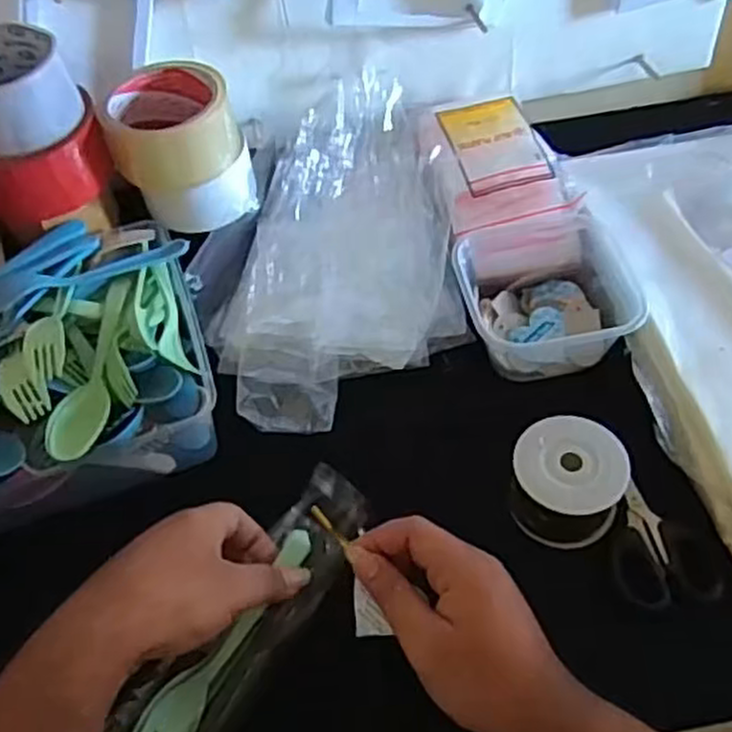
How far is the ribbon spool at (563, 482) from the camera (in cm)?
47.6
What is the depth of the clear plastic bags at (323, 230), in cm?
58.7
